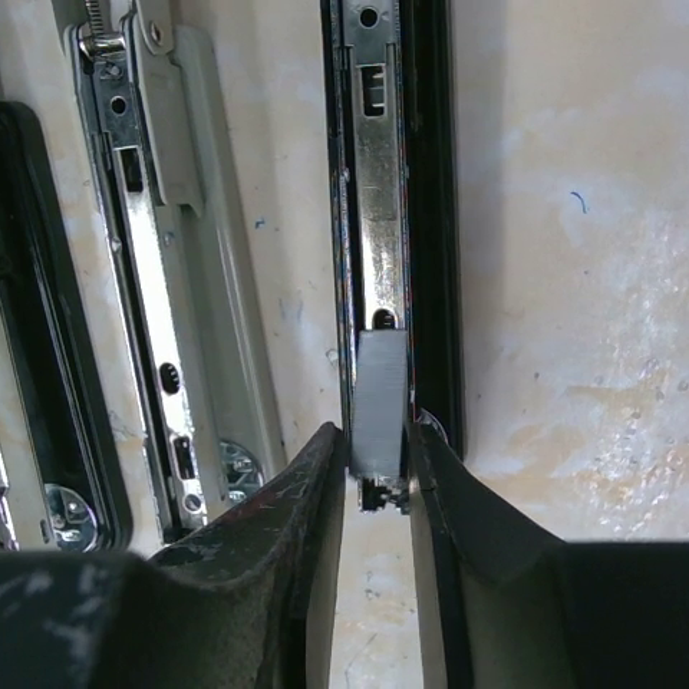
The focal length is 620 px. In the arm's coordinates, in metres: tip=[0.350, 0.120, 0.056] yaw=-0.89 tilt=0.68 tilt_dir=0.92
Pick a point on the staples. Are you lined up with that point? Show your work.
Staples: pixel (378, 395)
Spot straight below the gripper: (386, 423)
Gap right in the picture ≈ -0.002 m
Gap up in the picture ≈ 0.008 m
Picture right, in the arm's axes = (cos(yaw), sin(yaw)) = (cos(-0.89), sin(-0.89)) = (0.629, -0.777)
Picture up, in the arm's axes = (-sin(yaw), cos(yaw)) = (0.777, 0.629)
Move = gap right * picture right + gap up * picture up = -0.002 * (0.629, -0.777) + 0.008 * (0.777, 0.629) = (0.005, 0.007) m
Goal = tip + move = (0.350, 0.120) + (0.005, 0.007) = (0.355, 0.127) m
Length of the move = sqrt(0.005^2 + 0.007^2) = 0.009 m
Lined up (within 0.02 m)? 0.009 < 0.02, so yes
